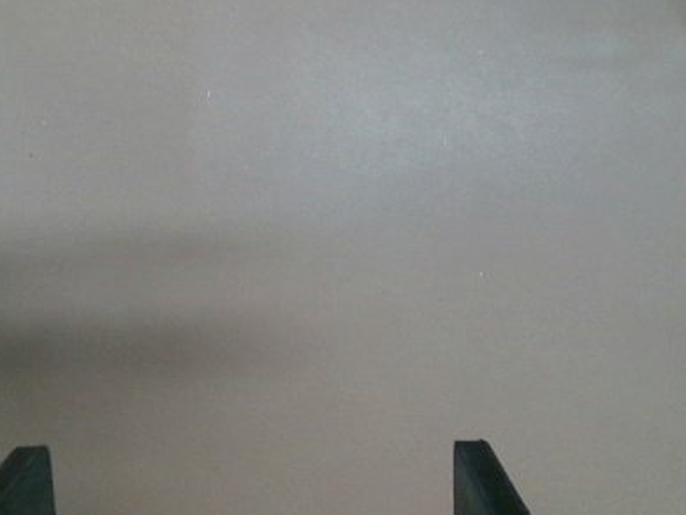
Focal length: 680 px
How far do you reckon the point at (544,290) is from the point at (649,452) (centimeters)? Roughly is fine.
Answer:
Just about 17 cm.
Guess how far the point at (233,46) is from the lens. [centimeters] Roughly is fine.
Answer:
About 52 cm.
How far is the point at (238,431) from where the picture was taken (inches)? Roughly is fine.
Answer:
23 in from the camera.
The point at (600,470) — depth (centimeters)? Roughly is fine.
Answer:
Roughly 60 cm from the viewpoint.
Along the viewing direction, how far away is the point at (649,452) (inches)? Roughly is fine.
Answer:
Close to 24 in.
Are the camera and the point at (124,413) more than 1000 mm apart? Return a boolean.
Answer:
False
